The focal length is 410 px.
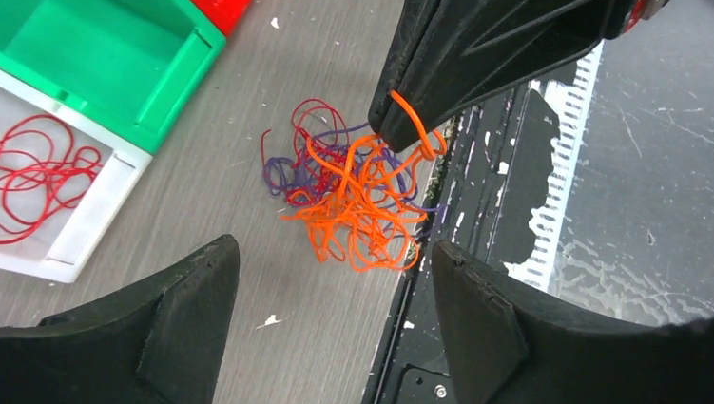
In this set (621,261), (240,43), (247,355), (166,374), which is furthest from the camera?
(621,261)

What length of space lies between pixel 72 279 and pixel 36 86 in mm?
149

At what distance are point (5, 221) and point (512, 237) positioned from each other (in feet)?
1.488

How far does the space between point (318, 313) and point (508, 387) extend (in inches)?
11.86

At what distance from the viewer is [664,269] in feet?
1.390

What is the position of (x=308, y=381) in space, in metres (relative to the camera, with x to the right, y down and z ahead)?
(-0.043, 0.159, 0.364)

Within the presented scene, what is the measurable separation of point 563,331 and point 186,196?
1.157ft

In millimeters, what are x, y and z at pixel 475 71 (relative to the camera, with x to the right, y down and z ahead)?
(38, -41, 131)

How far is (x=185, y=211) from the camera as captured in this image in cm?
36.2

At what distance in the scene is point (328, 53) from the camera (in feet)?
1.305

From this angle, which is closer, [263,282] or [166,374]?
[166,374]

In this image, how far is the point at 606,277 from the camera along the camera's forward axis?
41.3 cm

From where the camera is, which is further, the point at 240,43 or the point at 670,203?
the point at 670,203

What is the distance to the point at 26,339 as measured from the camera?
0.157ft

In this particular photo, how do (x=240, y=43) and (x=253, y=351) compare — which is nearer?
(x=253, y=351)

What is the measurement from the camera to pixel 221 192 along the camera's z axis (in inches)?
14.51

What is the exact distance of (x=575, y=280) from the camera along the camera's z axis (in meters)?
0.408

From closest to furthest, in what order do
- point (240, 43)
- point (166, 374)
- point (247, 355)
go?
point (166, 374), point (247, 355), point (240, 43)

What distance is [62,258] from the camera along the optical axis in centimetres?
30.6

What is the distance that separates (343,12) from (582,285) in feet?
1.169

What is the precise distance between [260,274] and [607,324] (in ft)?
1.059

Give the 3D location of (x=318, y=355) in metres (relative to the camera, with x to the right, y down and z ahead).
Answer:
(-0.034, 0.137, 0.367)

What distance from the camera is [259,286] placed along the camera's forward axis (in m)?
0.365
